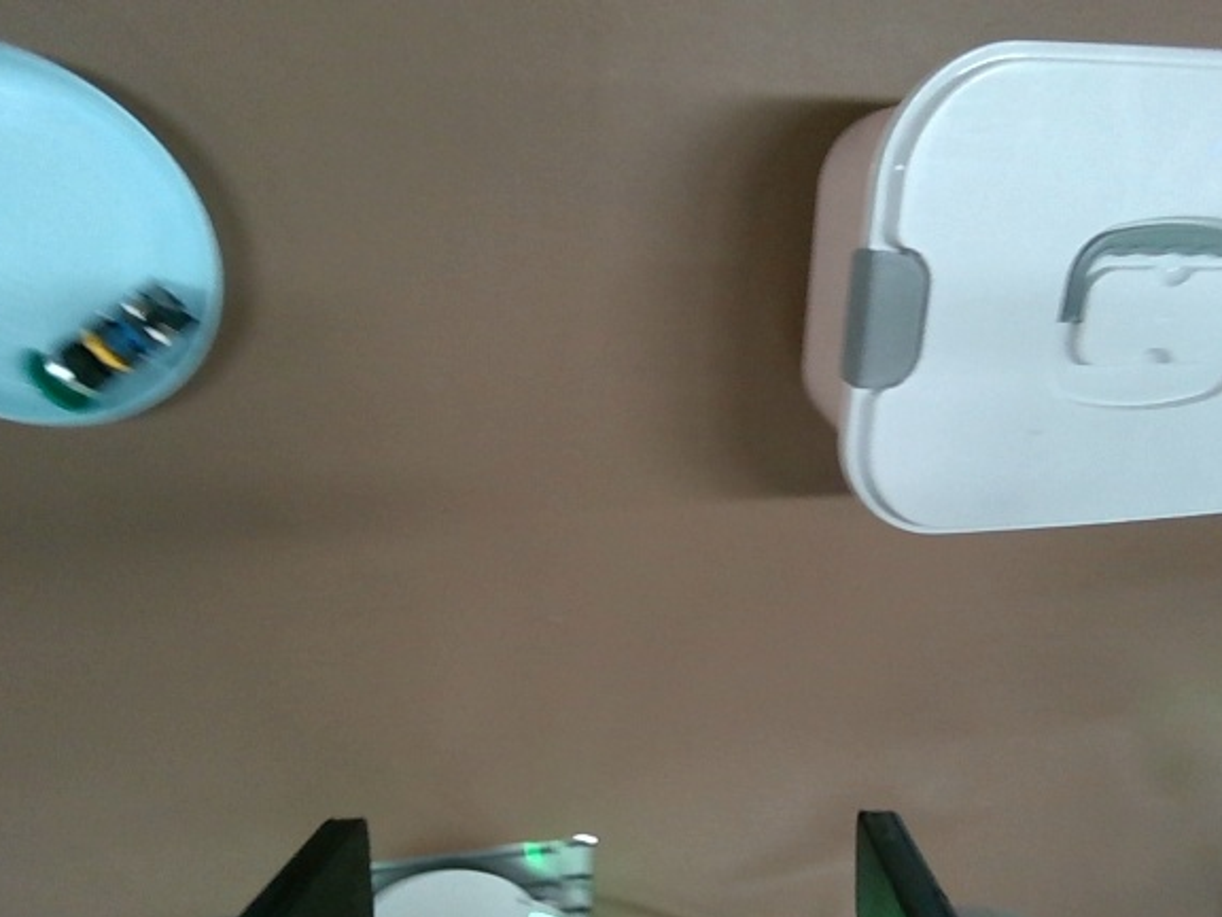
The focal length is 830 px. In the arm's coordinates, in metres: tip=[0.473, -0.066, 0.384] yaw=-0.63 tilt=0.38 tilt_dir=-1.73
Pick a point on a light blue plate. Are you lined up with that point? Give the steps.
Light blue plate: at (96, 217)
Where the gripper would land: (538, 365)
Gap right in the image: about -0.222 m
Gap up in the image: about 0.097 m
Image right, in the arm's axes = (cos(yaw), sin(yaw)) = (cos(-0.63), sin(-0.63)) = (0.808, -0.589)
Image up, in the arm's axes = (-sin(yaw), cos(yaw)) = (0.589, 0.808)
Move = gap right * image right + gap up * image up = -0.222 * (0.808, -0.589) + 0.097 * (0.589, 0.808) = (-0.122, 0.209) m
New position = tip + move = (0.473, -0.066) + (-0.122, 0.209) = (0.351, 0.143) m
Distance to move = sqrt((-0.122)^2 + 0.209^2) = 0.242 m
Lined up (within 0.02 m)? 0.242 >= 0.02, so no
